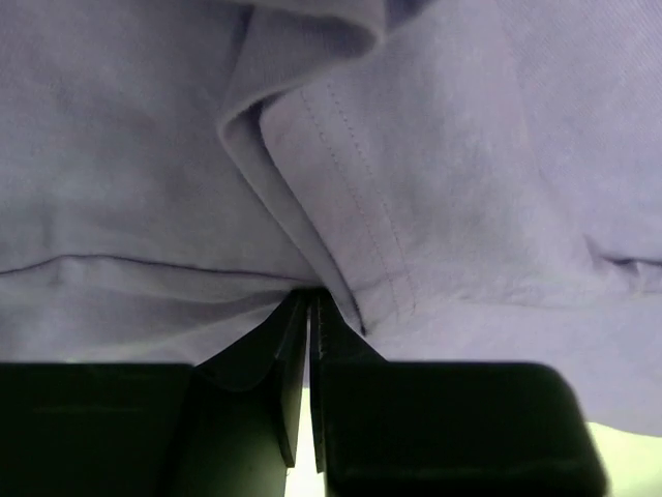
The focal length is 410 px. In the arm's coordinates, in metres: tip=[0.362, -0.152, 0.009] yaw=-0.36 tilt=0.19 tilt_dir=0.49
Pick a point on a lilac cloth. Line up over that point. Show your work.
Lilac cloth: at (465, 185)
Going straight down, the gripper lands at: (308, 298)
Gap right in the picture: about 0.044 m
Gap up in the picture: about 0.052 m
Picture right, in the arm's axes = (cos(yaw), sin(yaw)) = (cos(-0.36), sin(-0.36)) = (0.936, -0.352)
Picture up, in the arm's axes = (-sin(yaw), cos(yaw)) = (0.352, 0.936)
Move = gap right * picture right + gap up * picture up = 0.044 * (0.936, -0.352) + 0.052 * (0.352, 0.936) = (0.059, 0.033) m
Target = tip + move = (0.362, -0.152) + (0.059, 0.033) = (0.421, -0.119) m
Length of the move = sqrt(0.059^2 + 0.033^2) = 0.068 m
Lined up to begin with (within 0.02 m)? 0.068 >= 0.02, so no
